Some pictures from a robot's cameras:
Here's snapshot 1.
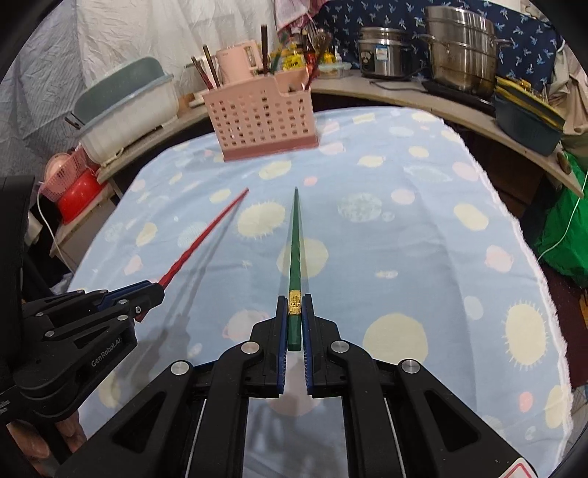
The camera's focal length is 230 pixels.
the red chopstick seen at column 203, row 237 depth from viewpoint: 268 millimeters
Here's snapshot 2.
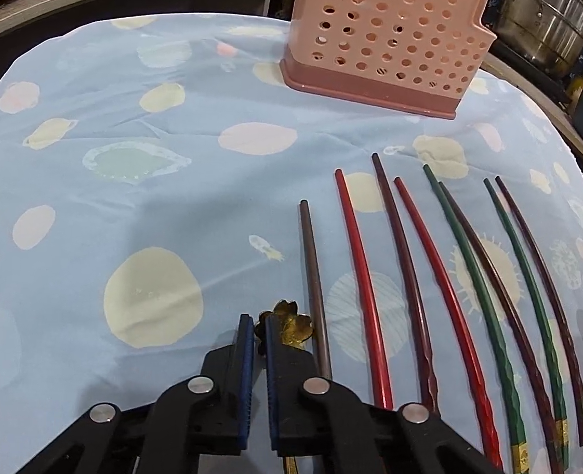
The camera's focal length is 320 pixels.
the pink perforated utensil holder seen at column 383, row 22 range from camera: 203 millimeters
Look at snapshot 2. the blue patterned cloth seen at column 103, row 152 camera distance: 170 millimeters
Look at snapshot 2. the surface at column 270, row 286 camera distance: 146 millimeters
